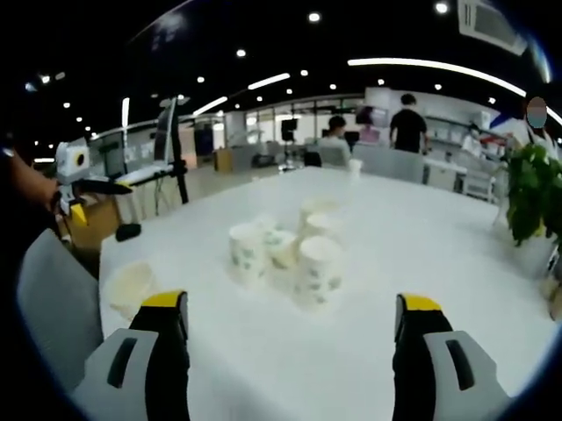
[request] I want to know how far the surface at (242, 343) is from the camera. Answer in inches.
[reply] 7.0 in from the camera.
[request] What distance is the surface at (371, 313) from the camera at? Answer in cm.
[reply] Its depth is about 20.8 cm.
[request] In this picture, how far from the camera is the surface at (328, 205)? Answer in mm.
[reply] The surface at (328, 205) sits about 355 mm away.
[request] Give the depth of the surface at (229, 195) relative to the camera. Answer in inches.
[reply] That's 28.8 in.
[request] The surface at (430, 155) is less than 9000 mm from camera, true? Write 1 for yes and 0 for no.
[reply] 1
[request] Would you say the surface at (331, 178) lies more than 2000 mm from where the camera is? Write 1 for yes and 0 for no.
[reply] 0
